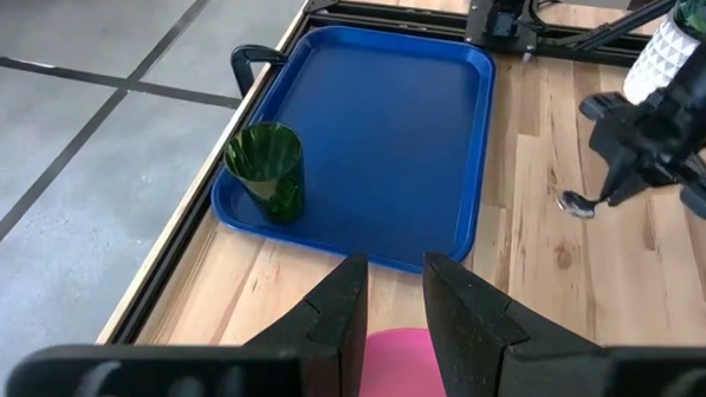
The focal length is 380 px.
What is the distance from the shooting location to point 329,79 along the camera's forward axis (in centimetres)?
68.2

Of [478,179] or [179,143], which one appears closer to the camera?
[478,179]

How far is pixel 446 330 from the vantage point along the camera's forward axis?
0.085 meters

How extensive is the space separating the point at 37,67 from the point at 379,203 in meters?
2.539

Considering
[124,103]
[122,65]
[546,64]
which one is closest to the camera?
[546,64]

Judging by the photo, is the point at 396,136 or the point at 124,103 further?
the point at 124,103

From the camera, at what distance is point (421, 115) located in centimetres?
62.3

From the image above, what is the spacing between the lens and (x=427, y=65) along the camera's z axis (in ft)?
2.273

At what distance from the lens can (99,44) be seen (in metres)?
2.280

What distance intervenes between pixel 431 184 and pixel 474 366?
1.592 feet

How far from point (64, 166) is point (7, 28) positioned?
1372 millimetres

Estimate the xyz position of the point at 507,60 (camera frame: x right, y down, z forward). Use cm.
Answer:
(28.4, -25.2, 69.2)

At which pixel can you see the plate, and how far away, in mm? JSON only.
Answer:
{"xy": [396, 365], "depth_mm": 391}

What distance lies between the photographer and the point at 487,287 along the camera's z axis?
80mm

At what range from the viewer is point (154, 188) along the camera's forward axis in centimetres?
164.6

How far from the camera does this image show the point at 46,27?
2.406m

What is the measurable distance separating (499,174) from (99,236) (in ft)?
5.148

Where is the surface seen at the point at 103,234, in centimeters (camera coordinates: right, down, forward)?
(-98.6, 14.3, 153.1)
